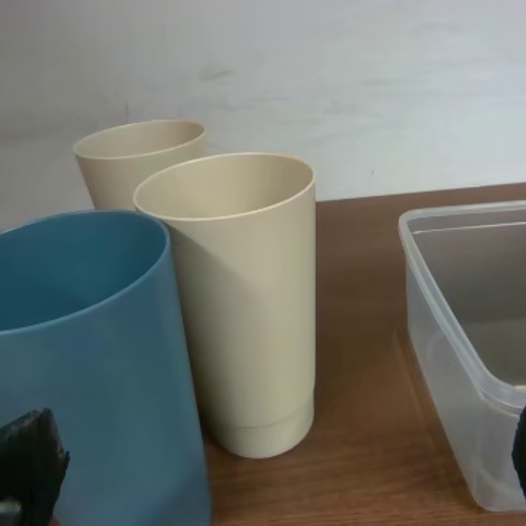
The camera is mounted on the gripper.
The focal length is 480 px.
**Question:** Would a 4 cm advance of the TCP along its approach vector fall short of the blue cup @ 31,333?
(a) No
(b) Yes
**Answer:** (b) Yes

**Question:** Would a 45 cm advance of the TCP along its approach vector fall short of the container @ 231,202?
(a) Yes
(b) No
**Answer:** (b) No

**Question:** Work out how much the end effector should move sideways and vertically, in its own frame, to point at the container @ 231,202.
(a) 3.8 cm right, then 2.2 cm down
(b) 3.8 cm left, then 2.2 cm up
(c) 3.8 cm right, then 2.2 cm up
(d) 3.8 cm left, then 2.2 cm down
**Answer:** (d) 3.8 cm left, then 2.2 cm down

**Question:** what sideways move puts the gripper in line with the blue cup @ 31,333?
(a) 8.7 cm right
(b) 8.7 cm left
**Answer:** (b) 8.7 cm left

